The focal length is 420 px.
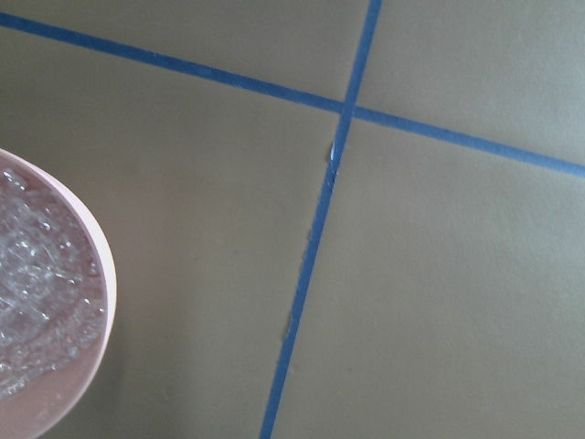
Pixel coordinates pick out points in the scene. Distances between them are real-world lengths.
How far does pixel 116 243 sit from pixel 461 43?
33.4 cm

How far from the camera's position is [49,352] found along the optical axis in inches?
12.18

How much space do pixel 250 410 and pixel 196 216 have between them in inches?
6.97

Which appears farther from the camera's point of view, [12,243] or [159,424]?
[159,424]

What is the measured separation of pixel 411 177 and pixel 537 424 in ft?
0.883

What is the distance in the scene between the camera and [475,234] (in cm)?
37.8

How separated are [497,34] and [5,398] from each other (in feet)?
1.584

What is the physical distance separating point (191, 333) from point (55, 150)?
185 mm

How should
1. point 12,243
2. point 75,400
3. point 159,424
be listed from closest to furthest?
1. point 75,400
2. point 12,243
3. point 159,424

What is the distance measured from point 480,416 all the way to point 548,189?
8.63 inches

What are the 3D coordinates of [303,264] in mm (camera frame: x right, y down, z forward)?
(8, 40, 364)

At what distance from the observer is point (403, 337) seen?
0.380 metres

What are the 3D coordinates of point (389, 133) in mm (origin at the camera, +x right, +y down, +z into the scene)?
(82, -73, 361)

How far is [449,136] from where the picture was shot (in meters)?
0.366

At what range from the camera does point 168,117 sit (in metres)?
0.341

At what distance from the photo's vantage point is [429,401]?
38.9 cm

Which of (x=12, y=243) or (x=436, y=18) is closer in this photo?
(x=12, y=243)

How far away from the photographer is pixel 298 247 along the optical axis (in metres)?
0.363

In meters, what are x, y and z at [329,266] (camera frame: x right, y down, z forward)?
(0.031, 0.042, 0.367)

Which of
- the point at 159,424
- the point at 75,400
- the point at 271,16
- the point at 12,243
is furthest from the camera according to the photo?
the point at 159,424

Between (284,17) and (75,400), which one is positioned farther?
(284,17)

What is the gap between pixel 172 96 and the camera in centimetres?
34.0

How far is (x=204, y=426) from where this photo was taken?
1.211 ft
